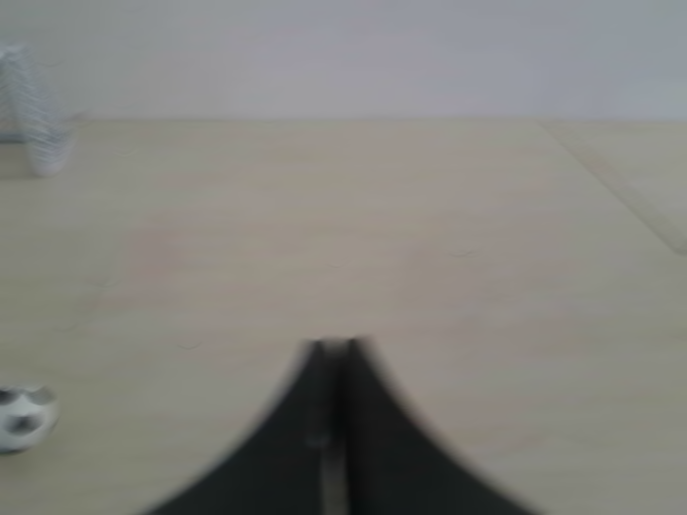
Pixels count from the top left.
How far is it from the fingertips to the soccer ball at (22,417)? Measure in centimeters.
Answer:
23.8 cm
